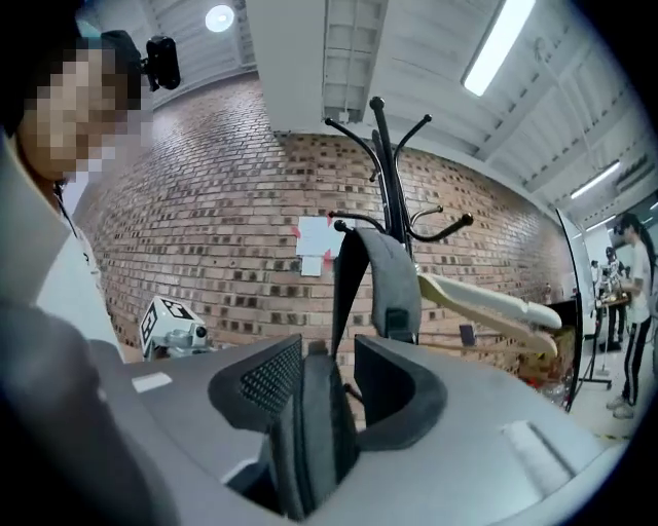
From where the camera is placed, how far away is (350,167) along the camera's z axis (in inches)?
36.64

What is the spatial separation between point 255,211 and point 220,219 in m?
0.22

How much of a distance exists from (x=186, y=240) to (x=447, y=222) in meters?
1.66

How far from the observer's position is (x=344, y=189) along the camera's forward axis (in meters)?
0.88

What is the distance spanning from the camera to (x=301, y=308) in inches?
26.83

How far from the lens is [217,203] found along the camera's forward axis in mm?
810

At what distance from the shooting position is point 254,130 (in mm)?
1023

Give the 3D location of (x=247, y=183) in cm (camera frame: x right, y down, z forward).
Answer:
(-51.2, -49.1, 85.8)

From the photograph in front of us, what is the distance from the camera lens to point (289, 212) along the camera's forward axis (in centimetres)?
81.3

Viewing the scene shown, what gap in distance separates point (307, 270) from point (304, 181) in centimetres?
55.4

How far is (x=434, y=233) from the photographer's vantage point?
836 mm

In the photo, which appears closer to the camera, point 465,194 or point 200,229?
point 200,229

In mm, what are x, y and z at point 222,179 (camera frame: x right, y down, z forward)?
(-716, -554, 862)

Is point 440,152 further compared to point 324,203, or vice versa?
point 440,152

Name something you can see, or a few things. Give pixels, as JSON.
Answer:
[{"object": "strap", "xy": [396, 276]}]

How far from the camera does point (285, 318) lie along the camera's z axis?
665 mm

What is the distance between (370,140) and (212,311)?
159.1cm

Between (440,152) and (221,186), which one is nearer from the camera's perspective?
(221,186)
